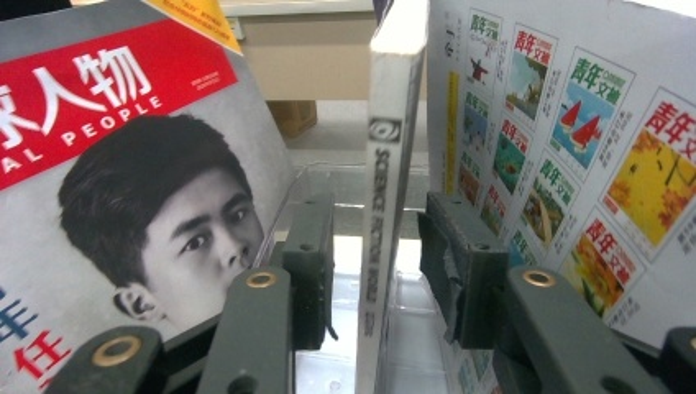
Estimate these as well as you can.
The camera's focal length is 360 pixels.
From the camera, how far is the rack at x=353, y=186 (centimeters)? 29.6 cm.
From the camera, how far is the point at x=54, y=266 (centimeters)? 17.2 cm.
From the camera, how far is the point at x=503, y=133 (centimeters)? 15.7 cm.
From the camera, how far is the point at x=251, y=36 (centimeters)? 138.8 cm.
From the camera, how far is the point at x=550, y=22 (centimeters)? 11.6 cm.
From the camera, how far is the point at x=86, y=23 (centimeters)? 18.4 cm.
